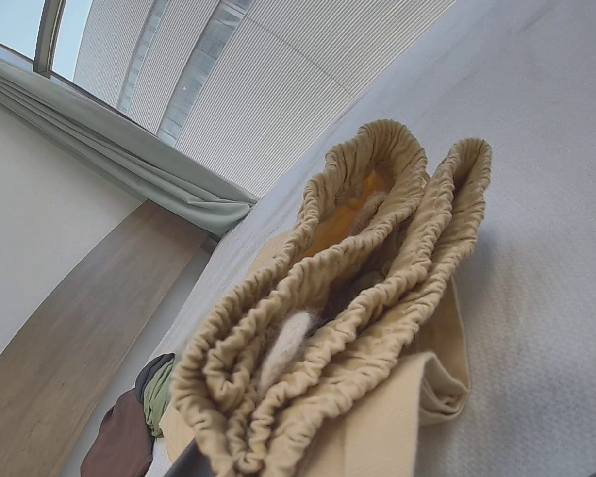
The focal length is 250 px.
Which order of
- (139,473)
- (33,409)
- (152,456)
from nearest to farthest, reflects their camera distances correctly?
(139,473)
(152,456)
(33,409)

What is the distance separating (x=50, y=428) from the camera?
0.395 meters

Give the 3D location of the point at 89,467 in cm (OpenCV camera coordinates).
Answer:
(-34.4, 38.5, 22.1)

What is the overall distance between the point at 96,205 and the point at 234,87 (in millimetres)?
871

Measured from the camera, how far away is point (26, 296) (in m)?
0.589

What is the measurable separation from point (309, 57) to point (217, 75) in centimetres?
38.9

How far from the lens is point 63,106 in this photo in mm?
882

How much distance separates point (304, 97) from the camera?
100.0 cm

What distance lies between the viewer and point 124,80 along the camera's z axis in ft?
3.286

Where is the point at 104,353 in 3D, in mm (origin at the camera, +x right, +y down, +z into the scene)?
(-680, 394, 659)

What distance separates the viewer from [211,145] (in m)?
1.166

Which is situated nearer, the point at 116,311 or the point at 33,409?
the point at 33,409

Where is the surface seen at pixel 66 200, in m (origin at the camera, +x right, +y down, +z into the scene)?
(-1.107, -0.236, 0.917)

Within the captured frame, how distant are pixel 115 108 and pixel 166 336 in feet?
4.045

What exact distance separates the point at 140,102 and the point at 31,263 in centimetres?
92.8

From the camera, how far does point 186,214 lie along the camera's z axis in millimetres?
1149

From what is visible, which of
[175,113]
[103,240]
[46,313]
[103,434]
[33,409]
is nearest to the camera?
[103,434]

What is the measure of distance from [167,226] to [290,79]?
88.8cm

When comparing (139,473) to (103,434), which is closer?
(139,473)

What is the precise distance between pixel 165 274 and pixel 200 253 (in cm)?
23.8

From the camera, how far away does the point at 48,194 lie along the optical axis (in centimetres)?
86.9

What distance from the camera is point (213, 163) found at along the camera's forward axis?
1.219m

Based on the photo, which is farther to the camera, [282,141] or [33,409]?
[282,141]
